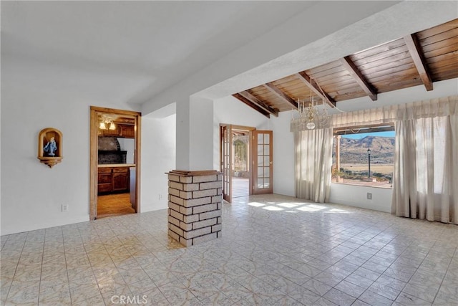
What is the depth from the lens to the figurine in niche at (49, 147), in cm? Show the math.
Edge pixels: (52, 136), (52, 156)
Real size across the line of sight ≈ 32.3 cm
Size in the image = 156 − 136 = 20 px
Focal length ≈ 220 px
Distance = focal length × real size / size in the image = 220 × 32.3 / 20 = 355.3 cm
